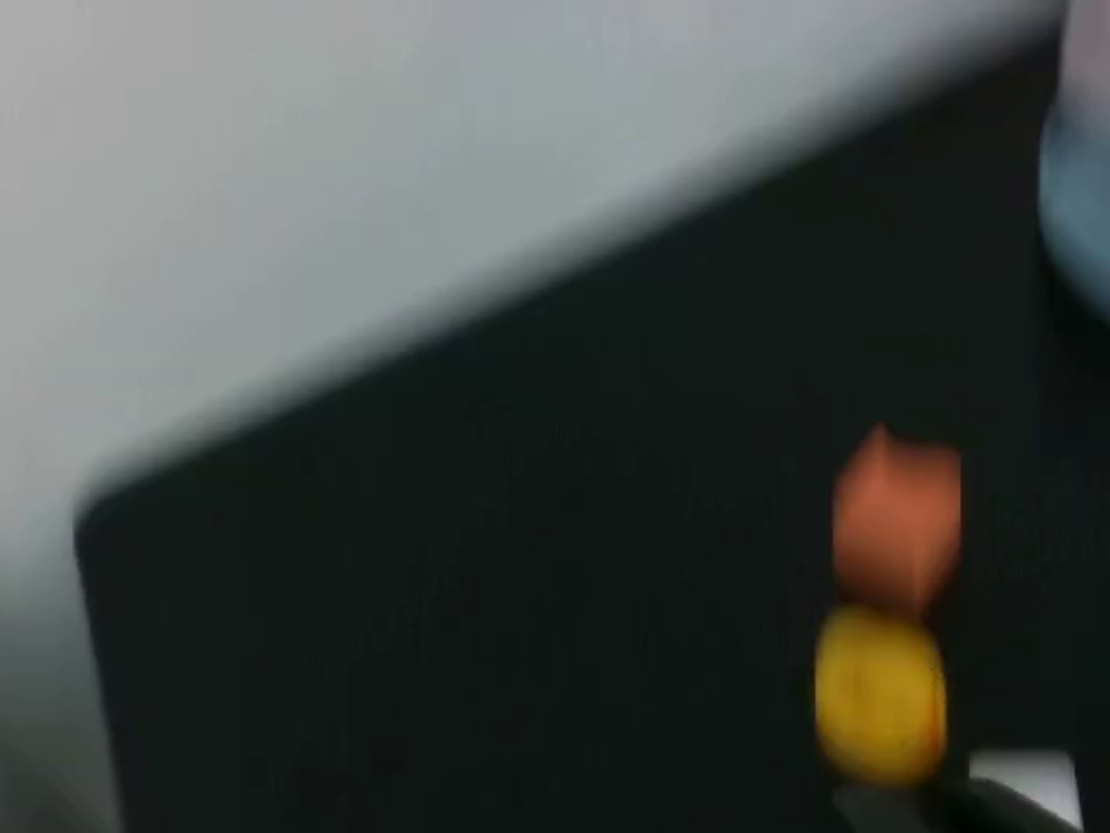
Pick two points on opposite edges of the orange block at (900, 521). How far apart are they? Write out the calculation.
Real size ≈ 5.6 cm
Edges: (834, 500), (959, 541)
Size in the image = √((959 - 834)² + (541 - 500)²) = 132 px
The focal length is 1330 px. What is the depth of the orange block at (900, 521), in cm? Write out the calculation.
Distance = focal length × real size / size in the image = 1330 × 5.6 / 132 = 56.4 cm
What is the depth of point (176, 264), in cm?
72.5
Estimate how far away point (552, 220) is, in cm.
78.7
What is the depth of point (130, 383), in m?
0.766
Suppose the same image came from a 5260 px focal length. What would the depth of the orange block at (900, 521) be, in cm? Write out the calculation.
Distance = focal length × real size / size in the image = 5260 × 5.6 / 132 = 223.2 cm
